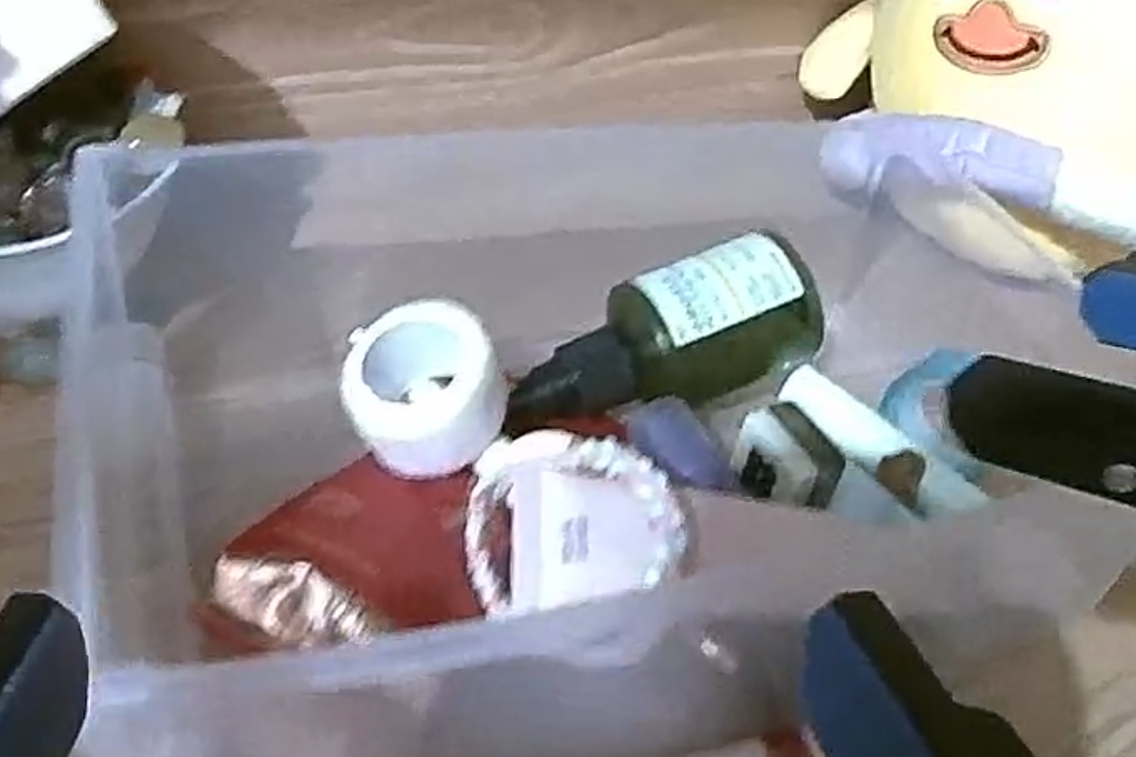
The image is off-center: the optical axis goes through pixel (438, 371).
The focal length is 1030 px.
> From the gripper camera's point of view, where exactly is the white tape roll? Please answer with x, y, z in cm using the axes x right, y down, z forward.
(-0.5, 1.0, 25.7)
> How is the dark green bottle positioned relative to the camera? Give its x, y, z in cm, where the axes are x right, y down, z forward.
(6.9, -0.2, 27.0)
